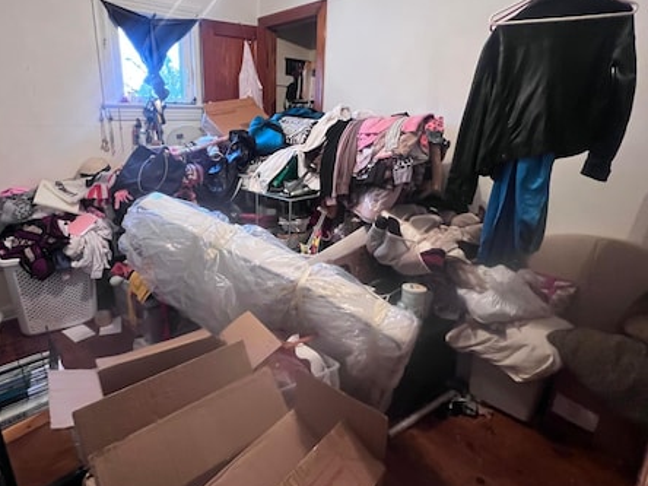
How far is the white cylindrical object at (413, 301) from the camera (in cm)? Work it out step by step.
Edge pixels: (400, 292), (430, 304)
Physical size ≈ 13.5 cm
Size in the image = √((430 - 400)² + (304 - 292)²) = 32 px
Focal length ≈ 380 px
Distance from the camera = focal length × physical size / size in the image = 380 × 13.5 / 32 = 160.3 cm
